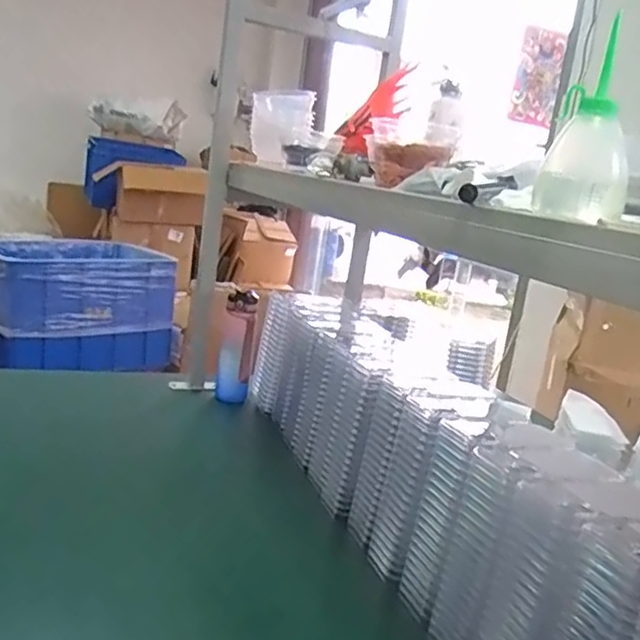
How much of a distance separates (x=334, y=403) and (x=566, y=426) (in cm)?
51.7

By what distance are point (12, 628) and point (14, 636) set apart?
11 millimetres

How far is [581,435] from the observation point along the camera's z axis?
48.73 inches

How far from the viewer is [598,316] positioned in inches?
65.16

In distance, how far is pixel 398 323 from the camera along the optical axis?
1330mm

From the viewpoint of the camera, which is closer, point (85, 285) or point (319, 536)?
point (319, 536)

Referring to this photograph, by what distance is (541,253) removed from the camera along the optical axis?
1.786 metres

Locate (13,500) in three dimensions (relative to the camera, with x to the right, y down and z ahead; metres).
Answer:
(-0.368, 0.217, 0.804)

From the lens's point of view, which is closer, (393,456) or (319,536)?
(393,456)

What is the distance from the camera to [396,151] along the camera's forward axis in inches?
52.53

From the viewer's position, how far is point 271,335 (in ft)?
4.258

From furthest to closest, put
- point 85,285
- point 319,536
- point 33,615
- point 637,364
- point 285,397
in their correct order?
point 85,285 → point 637,364 → point 285,397 → point 319,536 → point 33,615

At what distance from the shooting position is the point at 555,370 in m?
2.077

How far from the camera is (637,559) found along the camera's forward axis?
1.702 ft

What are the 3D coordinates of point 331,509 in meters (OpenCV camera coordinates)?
(0.017, 0.273, 0.965)

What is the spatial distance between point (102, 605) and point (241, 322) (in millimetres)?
699

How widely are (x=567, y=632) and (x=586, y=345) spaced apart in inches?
48.43

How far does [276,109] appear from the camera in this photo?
3.996 ft

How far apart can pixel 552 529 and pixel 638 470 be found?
0.634m

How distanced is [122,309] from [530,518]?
1.906 metres

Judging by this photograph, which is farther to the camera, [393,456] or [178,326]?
[178,326]

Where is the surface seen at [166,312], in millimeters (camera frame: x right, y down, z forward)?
(-549, -26, 2384)

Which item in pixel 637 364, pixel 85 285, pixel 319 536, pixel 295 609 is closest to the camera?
pixel 295 609
